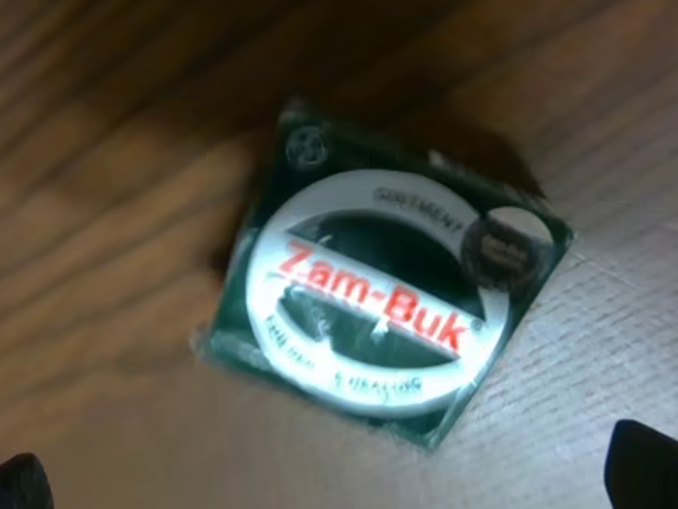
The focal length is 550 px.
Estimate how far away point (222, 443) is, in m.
0.173
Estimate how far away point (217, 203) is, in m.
0.146
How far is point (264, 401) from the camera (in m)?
0.164
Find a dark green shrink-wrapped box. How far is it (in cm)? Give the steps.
Position in the image: (399, 252)
Edge pixels: (243, 224), (509, 332)
Span in the image = sqrt((509 - 243)**2 + (332 - 224)**2) = 287 px
Actual span ~ 6.0 cm
Distance from the camera = focal length * actual span / span in the image = 550 * 6.0 / 287 = 11.5 cm
